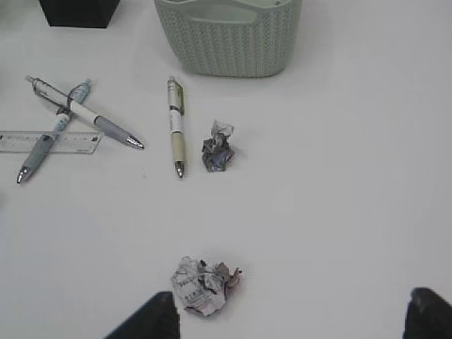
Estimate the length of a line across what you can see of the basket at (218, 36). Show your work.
Actual size ≈ 13.4 cm
Opposite edges: (168, 37), (295, 37)
Apparent size = 295 - 168 = 127 px
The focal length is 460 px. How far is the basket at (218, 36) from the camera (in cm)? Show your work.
Depth = focal length · actual size / apparent size = 460 · 13.4 / 127 = 48.5 cm
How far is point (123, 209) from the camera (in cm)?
41.2
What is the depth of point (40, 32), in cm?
57.3
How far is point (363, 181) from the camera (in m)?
0.437
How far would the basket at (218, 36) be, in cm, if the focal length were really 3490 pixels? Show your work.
Depth = focal length · actual size / apparent size = 3490 · 13.4 / 127 = 368.2 cm
